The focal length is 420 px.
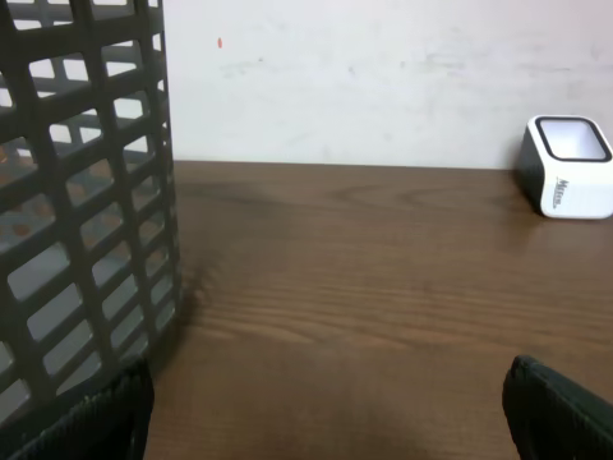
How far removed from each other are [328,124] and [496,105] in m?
0.225

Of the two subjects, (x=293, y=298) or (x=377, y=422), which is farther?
(x=293, y=298)

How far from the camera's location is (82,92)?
0.561ft

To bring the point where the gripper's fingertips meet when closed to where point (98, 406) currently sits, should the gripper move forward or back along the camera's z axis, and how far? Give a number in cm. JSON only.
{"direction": "back", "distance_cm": 1.9}

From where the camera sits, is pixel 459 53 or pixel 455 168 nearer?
pixel 459 53

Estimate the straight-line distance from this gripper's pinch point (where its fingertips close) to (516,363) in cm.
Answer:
4.3

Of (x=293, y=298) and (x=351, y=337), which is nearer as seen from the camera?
(x=351, y=337)

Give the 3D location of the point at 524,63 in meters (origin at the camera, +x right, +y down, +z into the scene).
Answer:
(0.275, -0.210, 0.505)

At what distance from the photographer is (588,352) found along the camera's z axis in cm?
29.9

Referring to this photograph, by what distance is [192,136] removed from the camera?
61.5cm

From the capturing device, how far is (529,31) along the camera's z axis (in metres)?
0.488

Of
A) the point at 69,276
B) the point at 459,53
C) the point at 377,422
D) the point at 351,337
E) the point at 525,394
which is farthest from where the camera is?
the point at 459,53

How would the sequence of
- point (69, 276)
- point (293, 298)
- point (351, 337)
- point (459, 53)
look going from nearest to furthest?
point (69, 276), point (351, 337), point (293, 298), point (459, 53)

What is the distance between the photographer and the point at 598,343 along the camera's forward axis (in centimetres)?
30.6

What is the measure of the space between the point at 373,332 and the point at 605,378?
0.545 ft

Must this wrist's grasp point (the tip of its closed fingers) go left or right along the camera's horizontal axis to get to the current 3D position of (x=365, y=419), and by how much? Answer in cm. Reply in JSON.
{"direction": "right", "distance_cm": 3.4}

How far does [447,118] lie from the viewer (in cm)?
55.1

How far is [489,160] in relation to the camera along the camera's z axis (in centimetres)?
57.1

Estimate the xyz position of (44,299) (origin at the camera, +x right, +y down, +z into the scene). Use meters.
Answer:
(-0.107, 0.028, 0.174)

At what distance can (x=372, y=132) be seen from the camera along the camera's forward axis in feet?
1.888

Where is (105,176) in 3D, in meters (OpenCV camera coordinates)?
(-0.093, -0.025, 0.197)

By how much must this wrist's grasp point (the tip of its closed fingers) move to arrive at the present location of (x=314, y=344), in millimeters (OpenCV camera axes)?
(3, 53, 219)

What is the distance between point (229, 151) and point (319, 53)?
19.2cm

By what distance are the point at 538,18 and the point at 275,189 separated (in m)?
0.381

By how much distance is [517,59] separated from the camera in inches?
19.85

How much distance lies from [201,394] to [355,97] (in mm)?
422

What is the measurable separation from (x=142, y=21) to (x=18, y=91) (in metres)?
0.075
